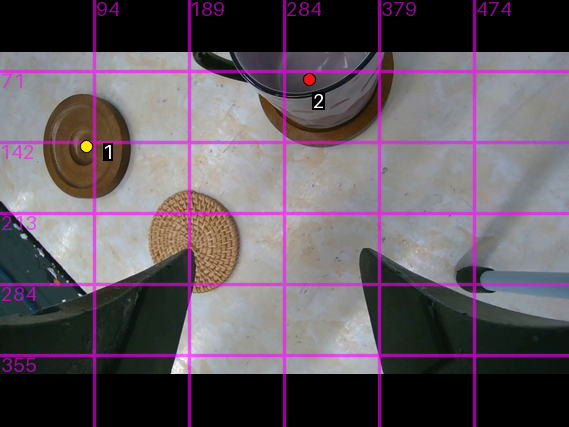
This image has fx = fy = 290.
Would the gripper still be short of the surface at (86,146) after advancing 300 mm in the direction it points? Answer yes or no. No
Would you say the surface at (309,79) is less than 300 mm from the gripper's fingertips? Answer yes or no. Yes
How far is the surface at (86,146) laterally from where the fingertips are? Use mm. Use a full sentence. Centering the tool tip on the surface at (86,146) calls for a sideways translation of 208 mm left.
